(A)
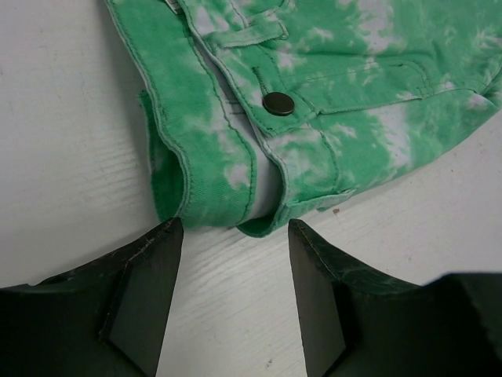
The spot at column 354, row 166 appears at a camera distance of 7.3 in.
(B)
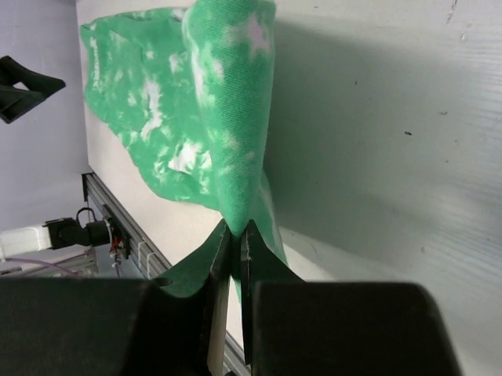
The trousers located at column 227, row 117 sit 4.5 in from the camera.
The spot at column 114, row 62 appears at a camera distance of 19.7 in.
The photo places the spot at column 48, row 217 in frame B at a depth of 38.2 in.
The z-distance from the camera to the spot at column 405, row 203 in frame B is 7.8 in.
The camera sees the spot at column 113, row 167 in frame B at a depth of 28.6 in.
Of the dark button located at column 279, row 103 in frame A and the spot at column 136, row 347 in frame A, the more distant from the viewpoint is the dark button located at column 279, row 103 in frame A.
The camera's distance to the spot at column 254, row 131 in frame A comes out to 6.6 in.
